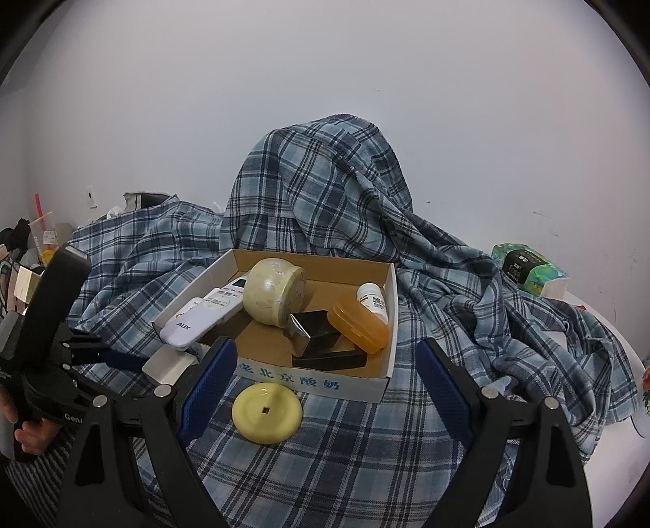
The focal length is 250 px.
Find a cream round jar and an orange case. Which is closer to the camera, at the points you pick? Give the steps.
Cream round jar: pixel (274, 293), depth ≈ 24.0 cm
Orange case: pixel (358, 327), depth ≈ 21.7 cm
Compare the depths: 21.7 < 24.0
Closer: orange case
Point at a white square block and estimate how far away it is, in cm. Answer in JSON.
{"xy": [167, 364], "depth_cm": 19.6}
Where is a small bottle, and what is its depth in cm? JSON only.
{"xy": [372, 299], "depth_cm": 26.7}
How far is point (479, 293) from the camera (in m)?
0.263
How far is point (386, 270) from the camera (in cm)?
32.2
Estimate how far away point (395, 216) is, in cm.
28.9
